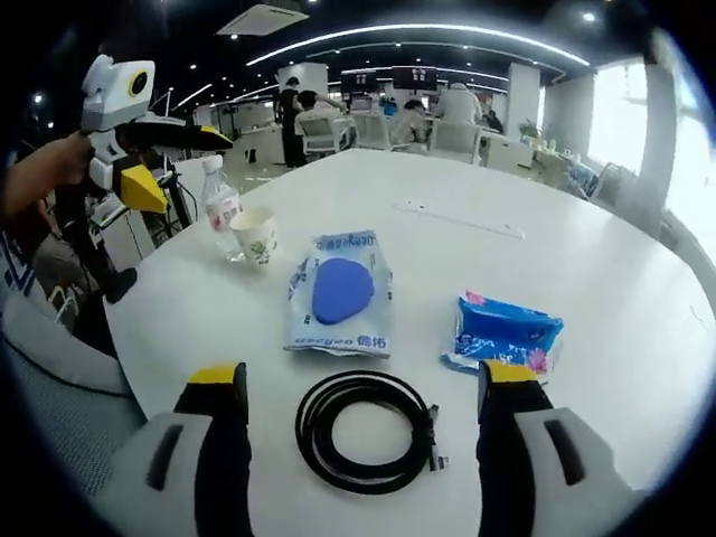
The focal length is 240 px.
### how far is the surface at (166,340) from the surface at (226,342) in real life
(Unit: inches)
About 3.3 in, straight-line.

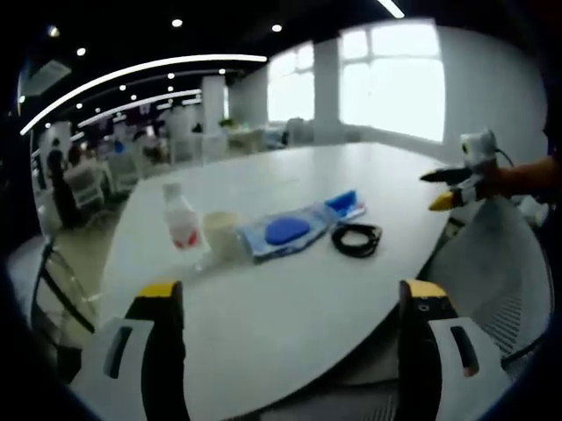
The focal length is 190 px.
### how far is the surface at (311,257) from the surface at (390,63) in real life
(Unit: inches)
About 113.6 in, straight-line.

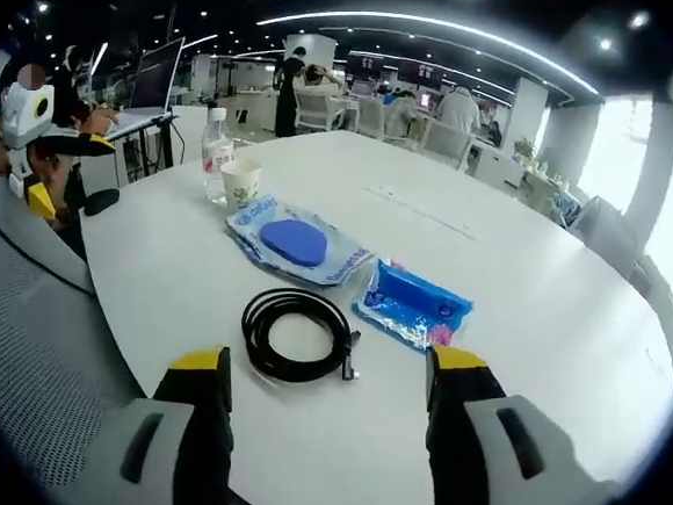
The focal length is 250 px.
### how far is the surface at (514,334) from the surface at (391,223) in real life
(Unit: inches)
About 11.9 in, straight-line.

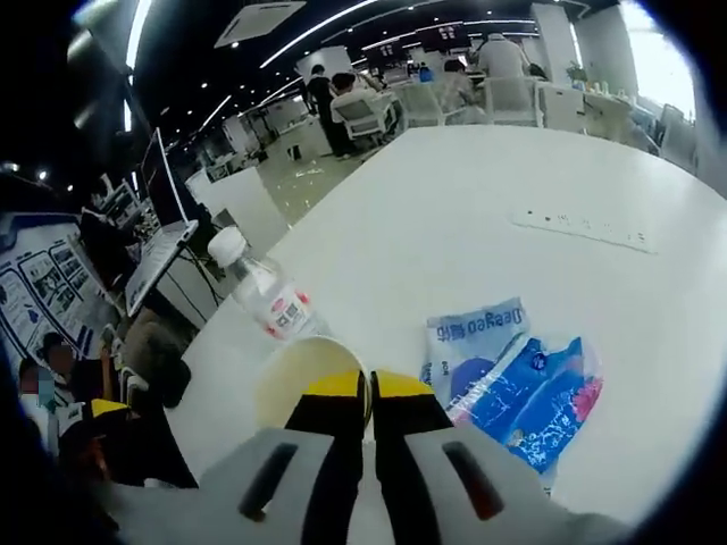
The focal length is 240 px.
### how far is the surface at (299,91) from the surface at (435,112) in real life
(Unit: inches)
About 159.9 in, straight-line.

